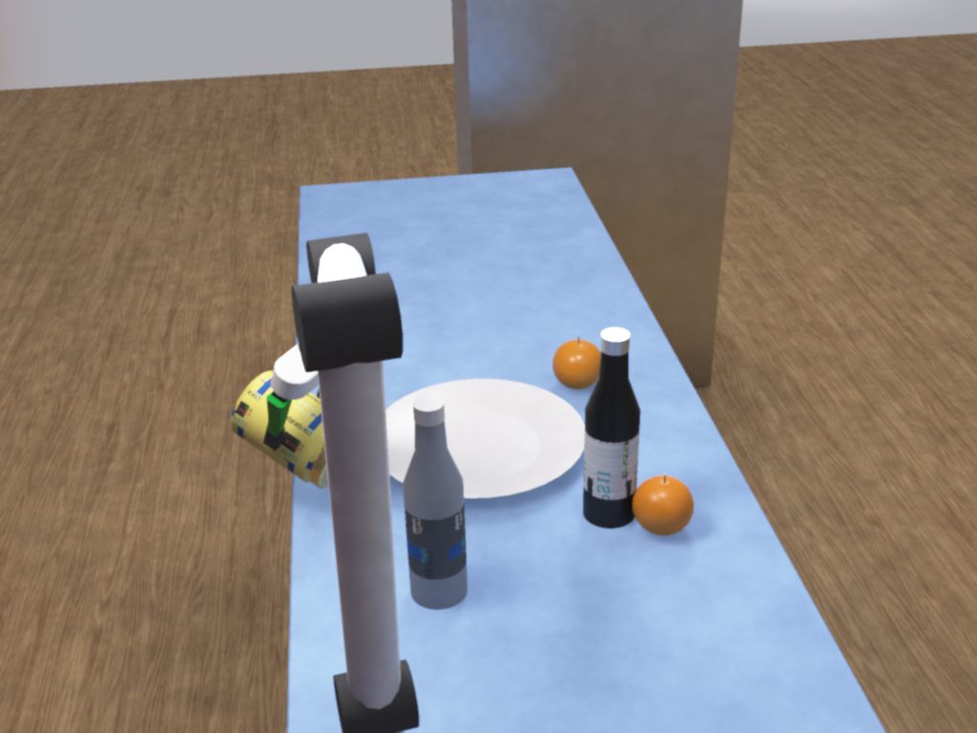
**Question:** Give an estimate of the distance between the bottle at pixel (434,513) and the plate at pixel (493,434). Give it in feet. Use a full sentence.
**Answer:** The 3D distance between the bottle at pixel (434,513) and the plate at pixel (493,434) comes to 1.1 feet.

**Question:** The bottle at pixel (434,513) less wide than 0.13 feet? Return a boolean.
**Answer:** False

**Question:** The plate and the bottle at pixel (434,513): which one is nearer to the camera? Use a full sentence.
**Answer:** Comparing how far the plate and the bottle at pixel (434,513) are from the camera, the nearer is the bottle.

